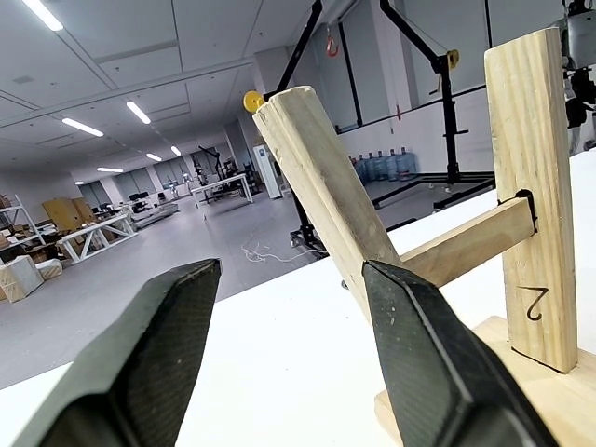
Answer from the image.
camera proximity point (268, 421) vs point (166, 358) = point (166, 358)
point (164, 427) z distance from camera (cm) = 6
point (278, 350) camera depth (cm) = 33
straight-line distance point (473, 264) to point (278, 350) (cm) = 23
